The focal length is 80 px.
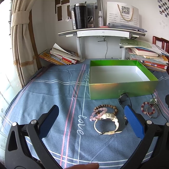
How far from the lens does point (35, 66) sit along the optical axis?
0.475 metres

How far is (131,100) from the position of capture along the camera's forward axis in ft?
0.841

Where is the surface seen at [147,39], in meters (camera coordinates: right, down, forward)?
(0.552, -0.407, 0.460)

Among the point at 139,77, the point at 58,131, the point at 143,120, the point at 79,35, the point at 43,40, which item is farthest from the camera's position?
the point at 43,40

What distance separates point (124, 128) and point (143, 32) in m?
0.436

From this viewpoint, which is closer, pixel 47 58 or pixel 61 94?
pixel 61 94

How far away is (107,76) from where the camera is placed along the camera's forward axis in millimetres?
395

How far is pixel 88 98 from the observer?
29.4 cm

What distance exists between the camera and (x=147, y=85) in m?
0.226

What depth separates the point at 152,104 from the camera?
8.04 inches

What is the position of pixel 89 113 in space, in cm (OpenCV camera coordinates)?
(1.4, 9.2, 24.3)

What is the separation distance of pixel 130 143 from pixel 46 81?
471 mm

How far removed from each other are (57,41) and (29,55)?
0.991ft

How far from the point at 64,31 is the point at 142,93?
44.5cm

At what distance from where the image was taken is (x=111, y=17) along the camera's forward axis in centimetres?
35.3

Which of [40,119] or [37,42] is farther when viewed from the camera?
[37,42]

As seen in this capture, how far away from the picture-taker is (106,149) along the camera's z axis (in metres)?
0.145
